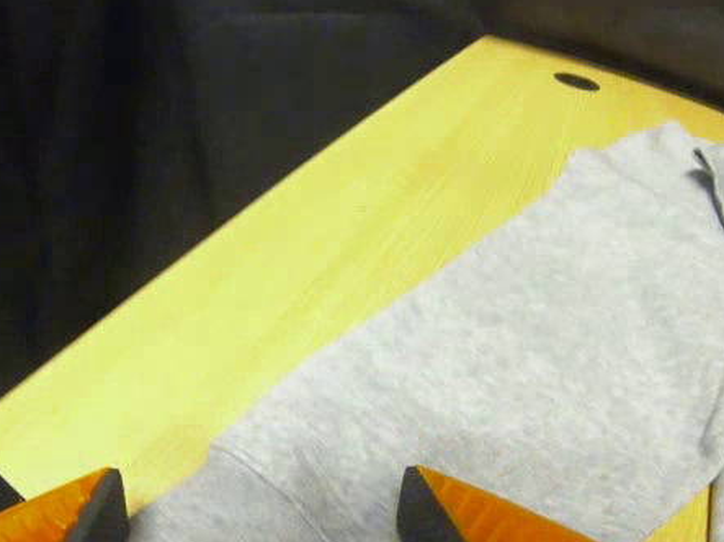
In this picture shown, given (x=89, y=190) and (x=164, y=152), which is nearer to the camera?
(x=89, y=190)

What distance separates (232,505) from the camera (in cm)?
14.8

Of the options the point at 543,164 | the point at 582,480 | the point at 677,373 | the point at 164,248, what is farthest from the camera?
the point at 164,248

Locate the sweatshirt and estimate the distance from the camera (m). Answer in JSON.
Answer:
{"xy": [556, 369], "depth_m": 0.205}

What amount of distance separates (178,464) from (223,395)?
0.116ft

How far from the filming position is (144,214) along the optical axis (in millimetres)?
661

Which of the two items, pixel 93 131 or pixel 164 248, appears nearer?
pixel 93 131

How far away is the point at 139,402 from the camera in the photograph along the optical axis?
0.178 metres

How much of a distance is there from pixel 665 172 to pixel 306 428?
1.068ft

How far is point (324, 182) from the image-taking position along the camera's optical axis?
12.06 inches

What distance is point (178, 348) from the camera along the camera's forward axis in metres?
0.200

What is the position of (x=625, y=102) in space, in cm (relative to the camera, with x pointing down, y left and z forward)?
(-19.5, -28.7, 47.9)

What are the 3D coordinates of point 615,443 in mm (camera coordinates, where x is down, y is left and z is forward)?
(74, -101, 177)

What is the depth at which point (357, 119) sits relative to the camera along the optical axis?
0.706 meters

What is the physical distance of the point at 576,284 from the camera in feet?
0.809

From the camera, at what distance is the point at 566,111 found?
0.432 metres

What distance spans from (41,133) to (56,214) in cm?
10.4

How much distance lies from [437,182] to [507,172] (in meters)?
0.055
